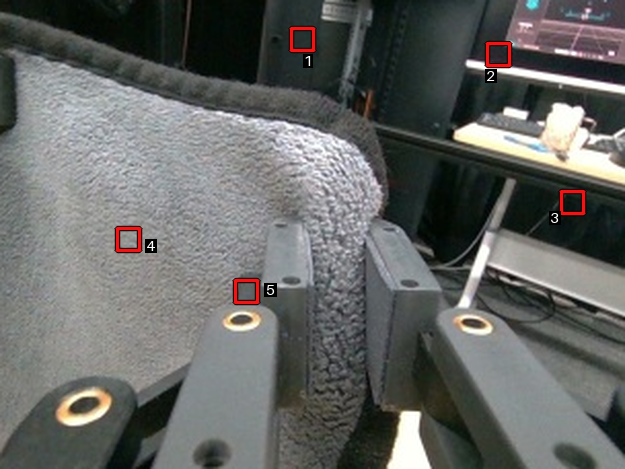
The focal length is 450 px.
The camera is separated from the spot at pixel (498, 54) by 1393 millimetres.
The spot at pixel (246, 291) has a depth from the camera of 84 millimetres.
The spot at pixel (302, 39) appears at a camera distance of 1569 millimetres.
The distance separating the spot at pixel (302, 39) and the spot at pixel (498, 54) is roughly 642 millimetres.
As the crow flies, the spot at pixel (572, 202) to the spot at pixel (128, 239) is 1869 millimetres.
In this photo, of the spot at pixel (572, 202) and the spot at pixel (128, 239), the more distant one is the spot at pixel (572, 202).
